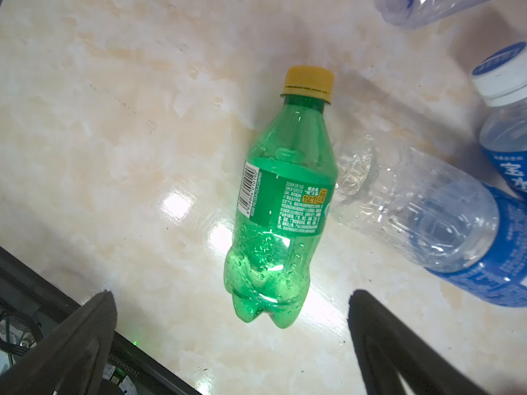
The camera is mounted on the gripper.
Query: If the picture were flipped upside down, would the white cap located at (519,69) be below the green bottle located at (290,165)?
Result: yes
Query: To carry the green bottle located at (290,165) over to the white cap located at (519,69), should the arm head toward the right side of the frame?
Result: yes
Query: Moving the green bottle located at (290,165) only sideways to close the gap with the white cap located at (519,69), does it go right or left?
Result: right
